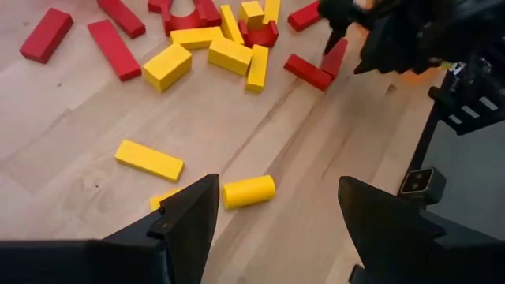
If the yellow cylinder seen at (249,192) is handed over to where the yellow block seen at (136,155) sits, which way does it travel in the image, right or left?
Left.
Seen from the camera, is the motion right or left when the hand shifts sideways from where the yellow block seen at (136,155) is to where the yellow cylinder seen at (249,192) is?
Right.
